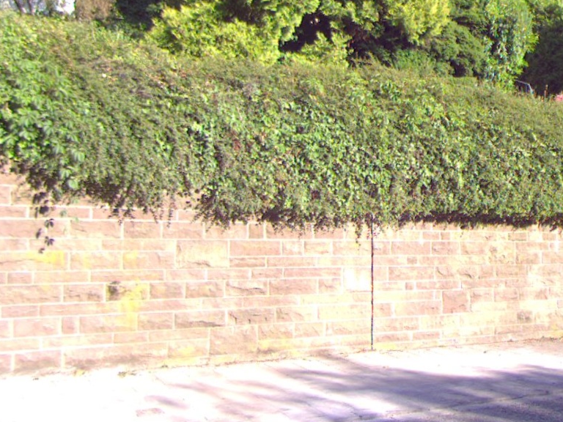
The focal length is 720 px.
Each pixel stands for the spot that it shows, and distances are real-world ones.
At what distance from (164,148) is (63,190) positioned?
106 cm

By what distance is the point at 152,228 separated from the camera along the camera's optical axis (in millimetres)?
7669

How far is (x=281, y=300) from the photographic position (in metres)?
8.17

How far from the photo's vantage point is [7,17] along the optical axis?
7.53m

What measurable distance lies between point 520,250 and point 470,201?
4.17 feet

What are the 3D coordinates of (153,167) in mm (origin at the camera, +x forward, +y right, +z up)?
(7428, -1250, 420)

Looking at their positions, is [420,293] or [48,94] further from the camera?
[420,293]

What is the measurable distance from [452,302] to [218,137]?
143 inches

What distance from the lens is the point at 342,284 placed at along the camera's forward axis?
8440 millimetres

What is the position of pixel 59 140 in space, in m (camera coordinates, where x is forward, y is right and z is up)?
(7.03, -2.04, 0.63)

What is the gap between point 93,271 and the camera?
24.2 ft

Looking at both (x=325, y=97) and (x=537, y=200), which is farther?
(x=537, y=200)

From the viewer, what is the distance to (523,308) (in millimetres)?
9481

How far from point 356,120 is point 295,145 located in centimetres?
83

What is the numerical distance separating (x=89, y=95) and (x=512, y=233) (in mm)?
5572

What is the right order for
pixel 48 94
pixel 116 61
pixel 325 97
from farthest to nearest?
pixel 325 97
pixel 116 61
pixel 48 94

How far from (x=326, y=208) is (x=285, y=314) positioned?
1.25m

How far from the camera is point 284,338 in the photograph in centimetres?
818

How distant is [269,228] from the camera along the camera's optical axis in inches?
321

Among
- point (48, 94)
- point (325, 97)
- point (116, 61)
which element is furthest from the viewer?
point (325, 97)

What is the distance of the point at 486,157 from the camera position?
907 centimetres

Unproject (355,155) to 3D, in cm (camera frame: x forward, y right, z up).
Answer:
(837, 87, 62)

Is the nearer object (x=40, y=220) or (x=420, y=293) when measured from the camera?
(x=40, y=220)
